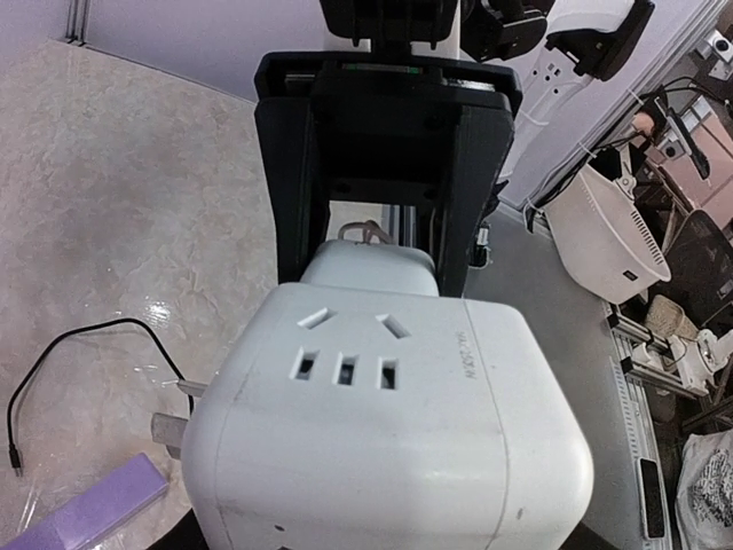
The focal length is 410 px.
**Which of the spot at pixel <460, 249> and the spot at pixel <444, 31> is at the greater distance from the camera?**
The spot at pixel <460, 249> is further away.

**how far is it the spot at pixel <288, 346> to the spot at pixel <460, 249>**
Roughly 2.9 inches.

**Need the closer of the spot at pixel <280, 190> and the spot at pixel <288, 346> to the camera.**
The nearer one is the spot at pixel <288, 346>.

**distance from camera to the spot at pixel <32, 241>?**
Approximately 12.6 inches.

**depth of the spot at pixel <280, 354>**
Looks like 2.5 inches.

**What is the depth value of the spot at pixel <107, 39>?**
Maybe 23.4 inches.

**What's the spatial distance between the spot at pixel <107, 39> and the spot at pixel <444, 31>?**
33.1 inches

